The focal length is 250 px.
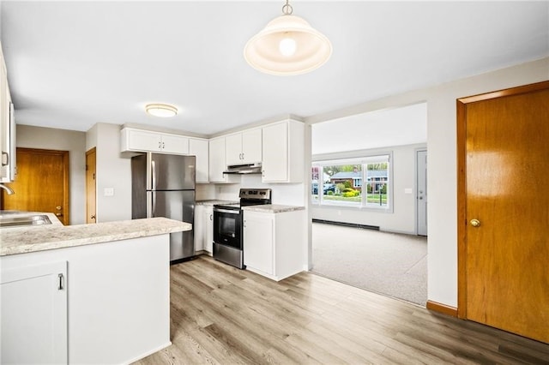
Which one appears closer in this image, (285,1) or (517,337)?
(285,1)

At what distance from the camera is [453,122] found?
2414mm

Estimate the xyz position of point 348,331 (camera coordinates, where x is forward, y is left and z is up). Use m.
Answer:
(2.15, -0.64, -1.29)

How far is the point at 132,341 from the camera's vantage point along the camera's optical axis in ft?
5.76

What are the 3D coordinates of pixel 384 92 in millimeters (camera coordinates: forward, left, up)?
(2668, -1182, 971)

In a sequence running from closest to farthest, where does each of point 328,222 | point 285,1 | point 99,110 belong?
point 285,1, point 99,110, point 328,222

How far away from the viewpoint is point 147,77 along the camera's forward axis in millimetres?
2293

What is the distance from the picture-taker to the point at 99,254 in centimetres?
161

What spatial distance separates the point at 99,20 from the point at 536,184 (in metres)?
3.38

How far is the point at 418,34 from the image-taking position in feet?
5.39

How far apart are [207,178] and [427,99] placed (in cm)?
376

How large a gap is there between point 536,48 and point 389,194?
17.0 ft

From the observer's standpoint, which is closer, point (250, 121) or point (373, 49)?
point (373, 49)

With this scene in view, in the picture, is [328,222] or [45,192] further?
[328,222]

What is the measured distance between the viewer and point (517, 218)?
6.90 ft

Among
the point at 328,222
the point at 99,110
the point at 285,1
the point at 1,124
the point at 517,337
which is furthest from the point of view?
the point at 328,222

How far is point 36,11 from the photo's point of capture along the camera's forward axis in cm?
142

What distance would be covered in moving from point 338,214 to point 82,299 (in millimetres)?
6945

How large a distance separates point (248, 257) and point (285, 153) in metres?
1.58

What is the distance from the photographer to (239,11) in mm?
1424

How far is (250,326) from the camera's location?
2227 mm

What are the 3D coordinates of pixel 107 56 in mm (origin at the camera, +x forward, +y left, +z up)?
(1902, 1276, 968)

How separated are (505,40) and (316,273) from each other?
3081 mm
